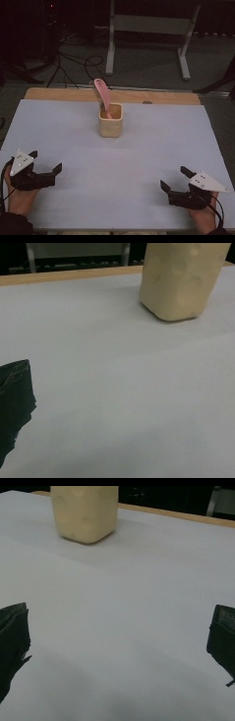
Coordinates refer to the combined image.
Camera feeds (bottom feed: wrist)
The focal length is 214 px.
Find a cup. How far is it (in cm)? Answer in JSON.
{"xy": [84, 512], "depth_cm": 29.5}
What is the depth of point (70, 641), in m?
0.190
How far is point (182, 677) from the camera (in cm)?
15.9
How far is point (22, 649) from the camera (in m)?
0.084
